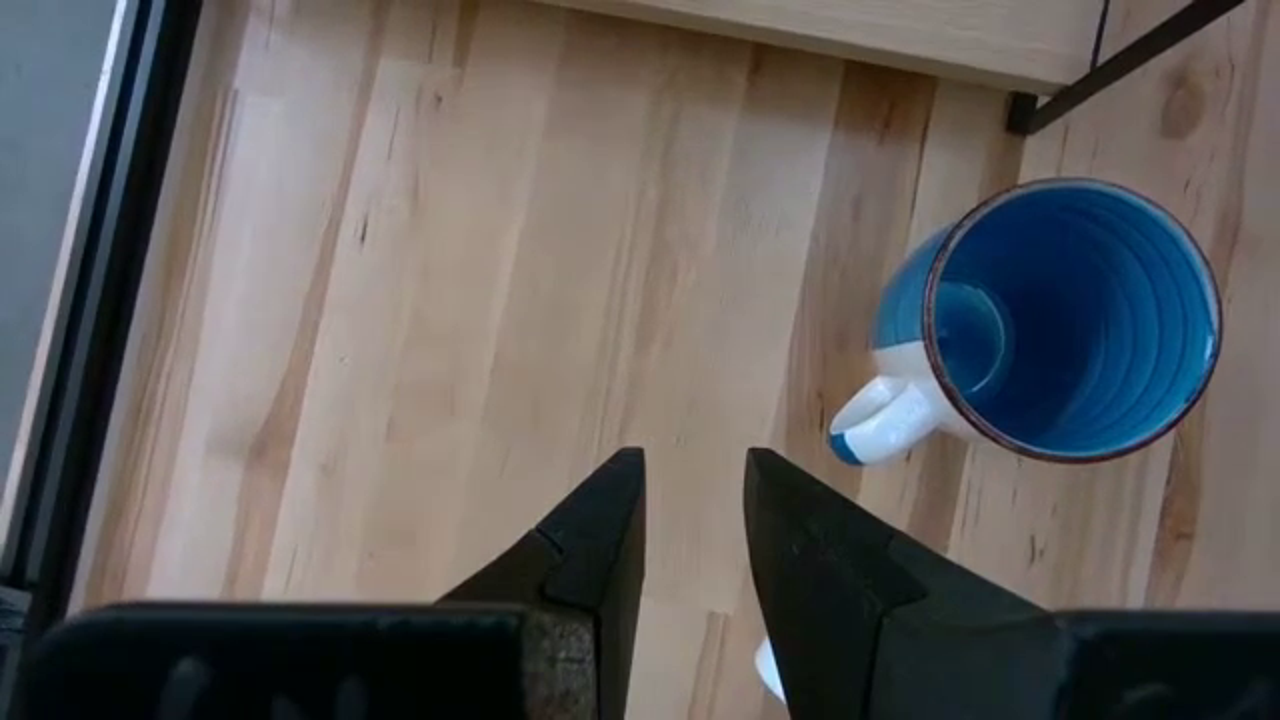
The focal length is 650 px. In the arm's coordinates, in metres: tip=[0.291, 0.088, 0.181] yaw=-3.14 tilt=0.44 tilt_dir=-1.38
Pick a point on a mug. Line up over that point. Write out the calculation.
Mug: pixel (1047, 337)
Where the gripper would land: (705, 440)
Offset right in the picture ≈ 0.139 m
Offset up in the picture ≈ 0.043 m
Picture right, in the arm's axes = (cos(yaw), sin(yaw)) = (cos(-3.14), sin(-3.14)) = (-1.000, -0.002)
Picture up, in the arm's axes = (-sin(yaw), cos(yaw)) = (0.002, -1.000)
Move = offset right * picture right + offset up * picture up = 0.139 * (-1.000, -0.002) + 0.043 * (0.002, -1.000) = (-0.139, -0.043) m
New position = tip + move = (0.291, 0.088) + (-0.139, -0.043) = (0.152, 0.045) m
Length of the move = sqrt((-0.139)^2 + (-0.043)^2) = 0.145 m
Lined up to begin with (within 0.02 m)? 0.145 >= 0.02, so no
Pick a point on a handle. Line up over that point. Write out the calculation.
Handle: pixel (891, 417)
Where the gripper would land: (705, 440)
Offset right in the picture ≈ 0.062 m
Offset up in the picture ≈ 0.010 m
Picture right, in the arm's axes = (cos(yaw), sin(yaw)) = (cos(-3.14), sin(-3.14)) = (-1.000, -0.002)
Picture up, in the arm's axes = (-sin(yaw), cos(yaw)) = (0.002, -1.000)
Move = offset right * picture right + offset up * picture up = 0.062 * (-1.000, -0.002) + 0.010 * (0.002, -1.000) = (-0.062, -0.010) m
New position = tip + move = (0.291, 0.088) + (-0.062, -0.010) = (0.229, 0.078) m
Length of the move = sqrt((-0.062)^2 + (-0.010)^2) = 0.063 m
Lined up to begin with (within 0.02 m)? 0.063 >= 0.02, so no
